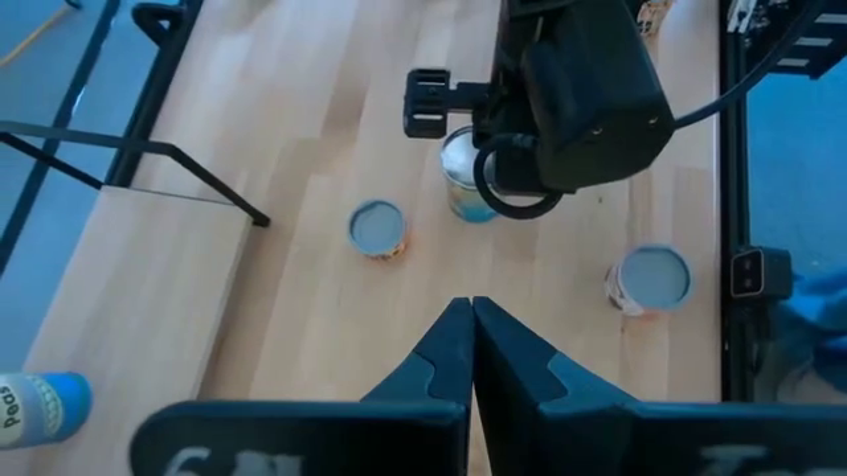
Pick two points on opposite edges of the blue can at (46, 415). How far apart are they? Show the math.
Physical size ~ 6.4 cm
Endpoints: (46, 373), (46, 443)
Apparent size = 443 - 373 = 70 px
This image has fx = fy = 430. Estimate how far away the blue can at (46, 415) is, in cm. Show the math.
Distance = focal length * physical size / apparent size = 430 * 6.4 / 70 = 39.3 cm
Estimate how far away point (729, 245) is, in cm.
44.7
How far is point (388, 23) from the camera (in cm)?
58.7
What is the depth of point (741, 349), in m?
0.419
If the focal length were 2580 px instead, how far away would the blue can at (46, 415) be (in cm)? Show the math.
Distance = focal length * physical size / apparent size = 2580 * 6.4 / 70 = 235.9 cm
